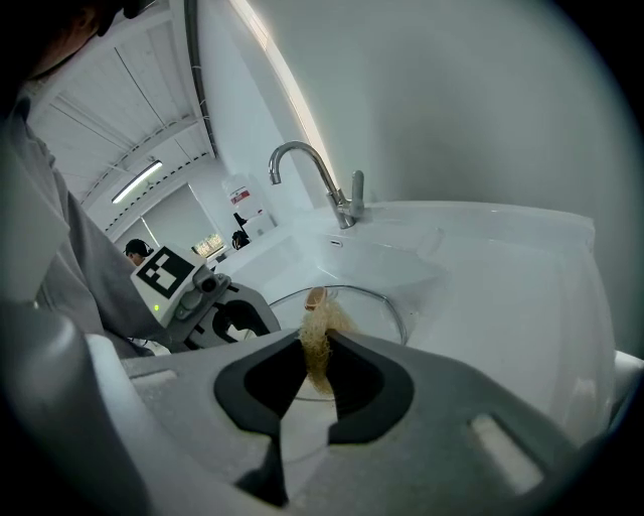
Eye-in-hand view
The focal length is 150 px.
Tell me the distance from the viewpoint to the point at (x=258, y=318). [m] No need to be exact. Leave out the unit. 0.17
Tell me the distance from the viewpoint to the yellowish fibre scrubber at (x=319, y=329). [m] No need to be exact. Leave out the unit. 0.10
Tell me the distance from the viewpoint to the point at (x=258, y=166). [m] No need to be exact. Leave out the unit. 0.98
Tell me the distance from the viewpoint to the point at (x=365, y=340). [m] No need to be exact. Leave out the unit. 0.08
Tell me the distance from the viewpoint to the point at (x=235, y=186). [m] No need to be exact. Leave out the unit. 1.32
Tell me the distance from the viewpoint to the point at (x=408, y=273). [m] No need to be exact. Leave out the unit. 0.25
